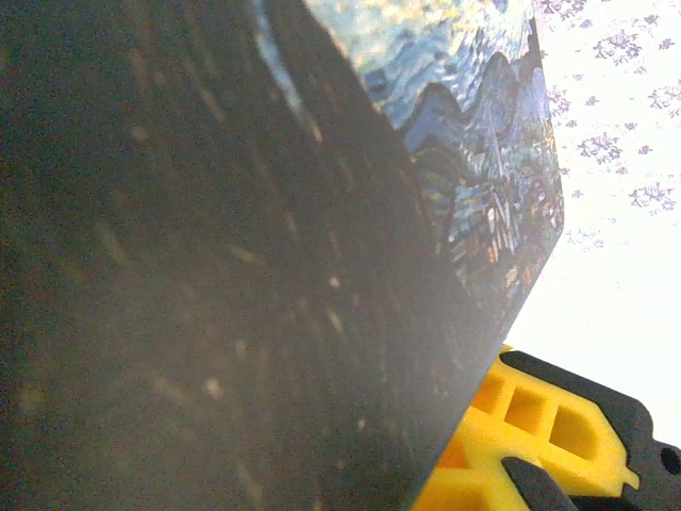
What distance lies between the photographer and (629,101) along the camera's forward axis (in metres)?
0.485

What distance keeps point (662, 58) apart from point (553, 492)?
585 millimetres

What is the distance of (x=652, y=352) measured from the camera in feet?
1.695

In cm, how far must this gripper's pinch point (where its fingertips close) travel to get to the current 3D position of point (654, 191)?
55.3

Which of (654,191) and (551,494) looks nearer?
(551,494)

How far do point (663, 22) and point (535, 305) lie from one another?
35.8 centimetres

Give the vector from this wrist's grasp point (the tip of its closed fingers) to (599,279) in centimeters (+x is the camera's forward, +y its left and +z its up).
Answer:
(44.3, -33.6, 0.4)

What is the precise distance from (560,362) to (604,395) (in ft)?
1.892

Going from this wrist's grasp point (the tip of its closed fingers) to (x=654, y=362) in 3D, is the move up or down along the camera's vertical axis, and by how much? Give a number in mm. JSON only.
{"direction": "down", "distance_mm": 99}

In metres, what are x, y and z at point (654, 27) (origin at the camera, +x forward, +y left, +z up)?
(0.461, -0.353, 0.254)

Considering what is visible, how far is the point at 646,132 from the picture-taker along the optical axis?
1.580ft

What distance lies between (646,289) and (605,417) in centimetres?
54.9

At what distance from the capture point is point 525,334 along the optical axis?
0.598 metres

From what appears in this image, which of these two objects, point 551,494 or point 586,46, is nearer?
point 551,494

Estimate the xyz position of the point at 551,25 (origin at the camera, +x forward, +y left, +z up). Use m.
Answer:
(0.511, -0.264, 0.285)

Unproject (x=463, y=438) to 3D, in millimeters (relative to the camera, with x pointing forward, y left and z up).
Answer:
(66, -20, -29)

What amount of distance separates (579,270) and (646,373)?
0.149 meters

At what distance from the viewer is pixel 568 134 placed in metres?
0.524

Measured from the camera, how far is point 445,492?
0.190 feet

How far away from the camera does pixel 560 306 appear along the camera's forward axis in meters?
0.565

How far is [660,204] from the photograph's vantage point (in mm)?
487

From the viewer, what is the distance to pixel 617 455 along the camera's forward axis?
71mm

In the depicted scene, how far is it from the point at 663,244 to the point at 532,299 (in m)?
0.164

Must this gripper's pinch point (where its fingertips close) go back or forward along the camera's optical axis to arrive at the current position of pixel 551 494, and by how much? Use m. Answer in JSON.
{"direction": "back", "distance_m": 0.040}
